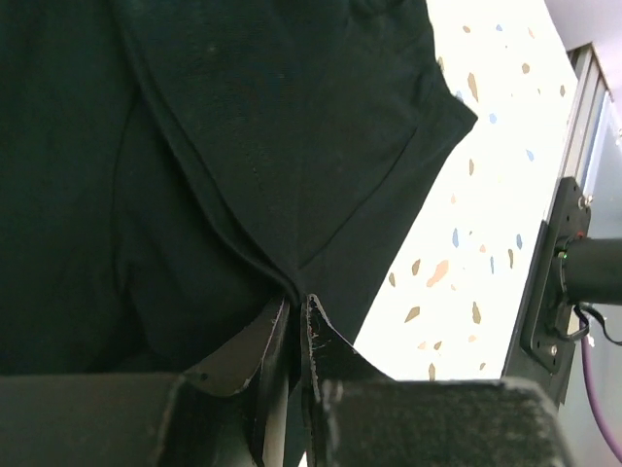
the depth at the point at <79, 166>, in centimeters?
13.1 cm
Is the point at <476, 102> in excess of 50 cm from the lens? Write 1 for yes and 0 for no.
0
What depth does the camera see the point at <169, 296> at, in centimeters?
14.7 cm
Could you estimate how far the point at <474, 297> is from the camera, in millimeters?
298 mm
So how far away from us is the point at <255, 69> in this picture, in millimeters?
173 mm
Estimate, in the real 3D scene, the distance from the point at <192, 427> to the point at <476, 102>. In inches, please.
13.2 in
